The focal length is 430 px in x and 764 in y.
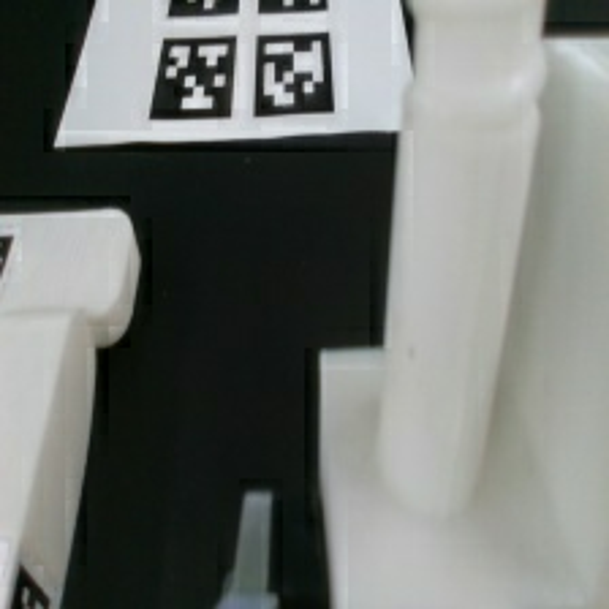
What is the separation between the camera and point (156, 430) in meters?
0.178

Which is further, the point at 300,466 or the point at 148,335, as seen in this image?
the point at 148,335

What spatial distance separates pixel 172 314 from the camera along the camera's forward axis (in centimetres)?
20.0

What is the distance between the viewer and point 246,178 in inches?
9.17

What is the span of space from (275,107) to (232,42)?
4.9 centimetres

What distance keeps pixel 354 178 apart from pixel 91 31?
188 mm

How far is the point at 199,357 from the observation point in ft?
0.626

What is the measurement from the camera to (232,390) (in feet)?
0.606

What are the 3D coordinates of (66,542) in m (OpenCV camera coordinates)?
(-0.089, 0.050, 0.158)

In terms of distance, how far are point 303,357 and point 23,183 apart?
165 mm

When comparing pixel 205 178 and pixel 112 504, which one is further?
pixel 205 178

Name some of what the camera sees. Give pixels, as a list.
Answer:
- white block (449, 504)

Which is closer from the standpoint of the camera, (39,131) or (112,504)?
(112,504)

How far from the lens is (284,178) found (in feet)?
0.763

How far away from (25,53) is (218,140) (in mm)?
141

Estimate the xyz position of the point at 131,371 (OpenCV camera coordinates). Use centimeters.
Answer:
(-7.7, 1.8, 18.8)

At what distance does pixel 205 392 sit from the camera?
184 millimetres

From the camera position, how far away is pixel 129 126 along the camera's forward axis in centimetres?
24.9
